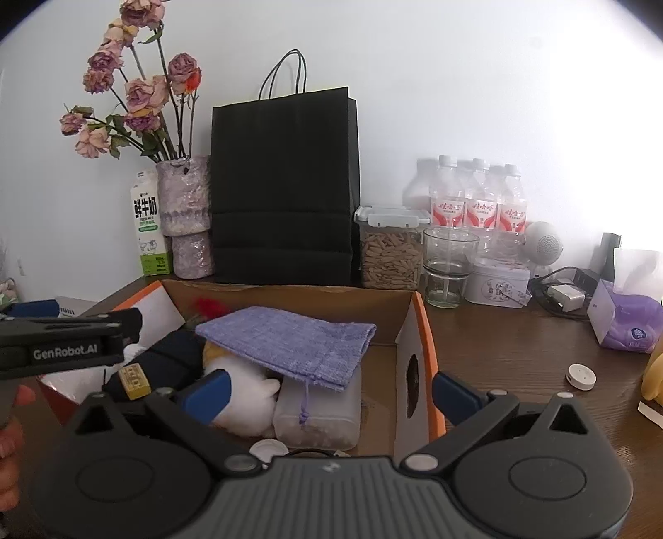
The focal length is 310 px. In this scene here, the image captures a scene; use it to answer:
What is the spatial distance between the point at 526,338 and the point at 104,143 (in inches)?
30.55

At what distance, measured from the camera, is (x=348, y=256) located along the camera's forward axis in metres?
0.484

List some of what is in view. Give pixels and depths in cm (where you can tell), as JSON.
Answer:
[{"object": "orange cardboard box", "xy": [427, 331], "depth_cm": 24.4}, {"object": "clear plastic bottle", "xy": [319, 406]}, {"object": "glass", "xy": [450, 265]}, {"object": "purple tissue pack", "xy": [625, 324]}, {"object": "white cap", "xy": [580, 376], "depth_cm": 25.9}, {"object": "white plush toy", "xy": [244, 390], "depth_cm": 22.0}]

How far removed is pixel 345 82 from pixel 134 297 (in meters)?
0.502

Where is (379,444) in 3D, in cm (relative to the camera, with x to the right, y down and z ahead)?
(3.7, 11.6, 22.4)

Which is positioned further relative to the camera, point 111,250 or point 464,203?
point 111,250

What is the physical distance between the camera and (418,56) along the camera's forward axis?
1.373ft

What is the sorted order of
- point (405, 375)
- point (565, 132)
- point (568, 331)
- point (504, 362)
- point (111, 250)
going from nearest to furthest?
point (405, 375) < point (504, 362) < point (568, 331) < point (565, 132) < point (111, 250)

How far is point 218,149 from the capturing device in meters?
0.464

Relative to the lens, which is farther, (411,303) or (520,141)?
(520,141)

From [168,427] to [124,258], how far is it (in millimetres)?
883

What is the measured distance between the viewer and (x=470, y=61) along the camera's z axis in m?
0.400

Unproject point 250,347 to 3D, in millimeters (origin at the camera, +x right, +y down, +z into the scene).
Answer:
(-68, 40, 248)

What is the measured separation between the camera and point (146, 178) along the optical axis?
1.757 feet

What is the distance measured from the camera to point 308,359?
0.243 meters

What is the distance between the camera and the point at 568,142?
41.2cm

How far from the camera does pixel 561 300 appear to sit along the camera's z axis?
42.0cm

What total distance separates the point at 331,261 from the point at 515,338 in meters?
0.303
